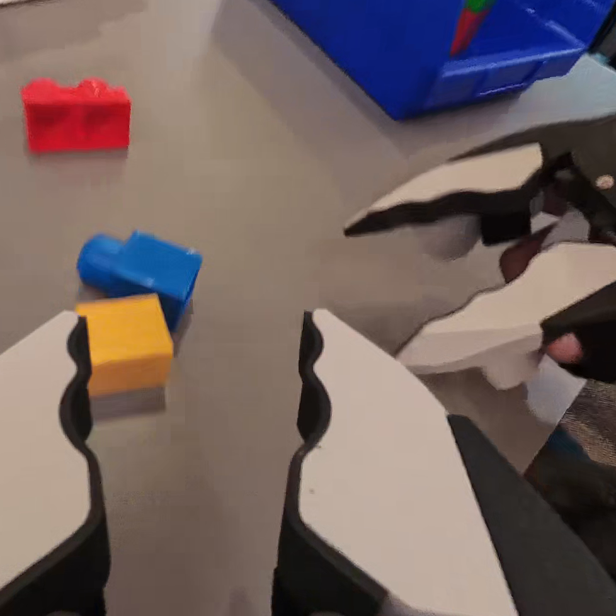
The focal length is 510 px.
(1) Can you tell me which is farther away, the spot at pixel (562, 264) or the spot at pixel (240, 289)?
Solution: The spot at pixel (240, 289).
(2) What's the range from the camera to the spot at pixel (451, 515)?
Solution: 76 millimetres.
(3) Distance of the spot at pixel (154, 223) relative to the spot at pixel (451, 515)?
Solution: 263 millimetres.
